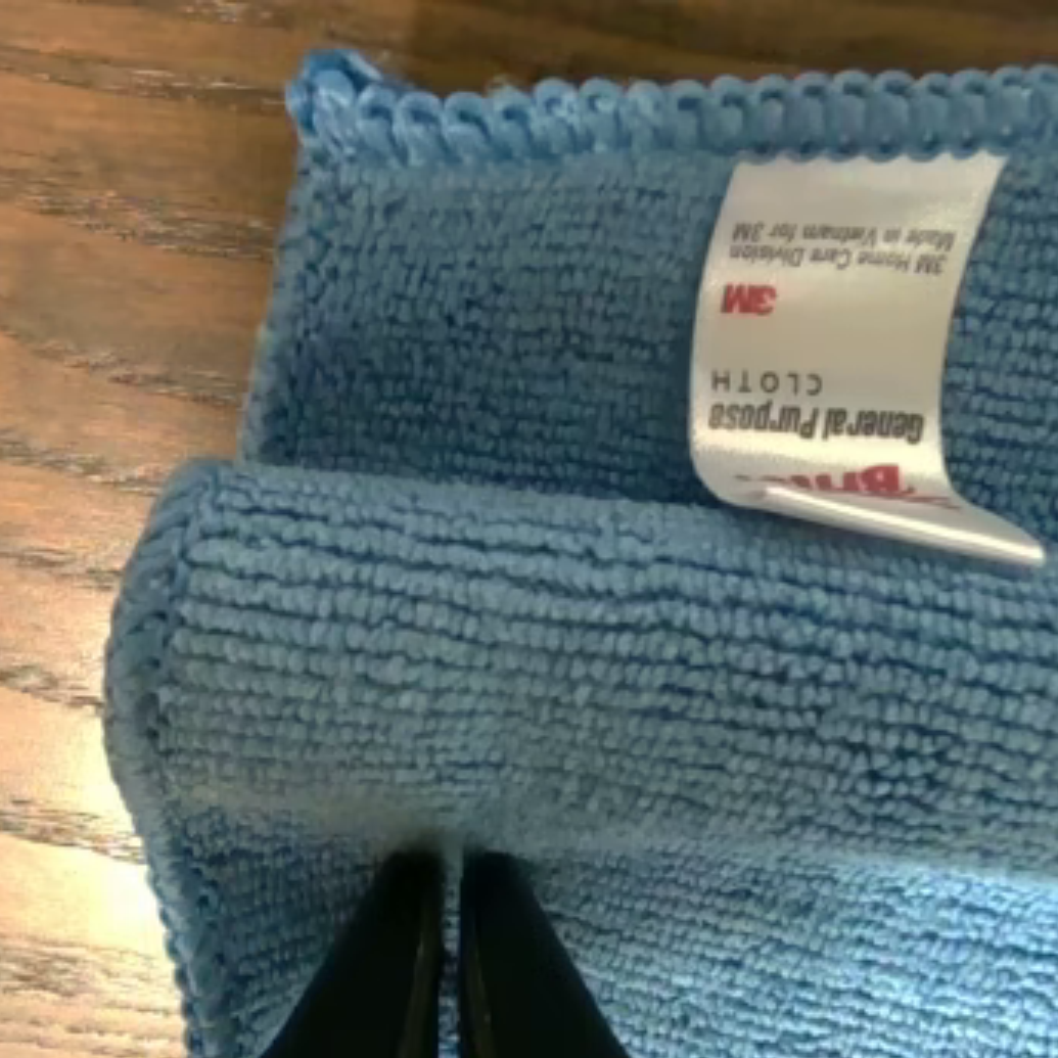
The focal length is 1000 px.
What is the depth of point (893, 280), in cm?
7.8
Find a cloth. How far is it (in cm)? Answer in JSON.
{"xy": [740, 829], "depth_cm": 8.1}
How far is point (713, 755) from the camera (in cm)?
7.7
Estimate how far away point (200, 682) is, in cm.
8.2
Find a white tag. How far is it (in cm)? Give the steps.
Location: (847, 341)
Endpoints: (857, 157), (867, 531)
Apparent size = sqrt((867 - 857)^2 + (531 - 157)^2) = 374 px
Real size ≈ 3.0 cm
Distance from the camera = focal length * real size / apparent size = 1000 * 3.0 / 374 = 8.0 cm
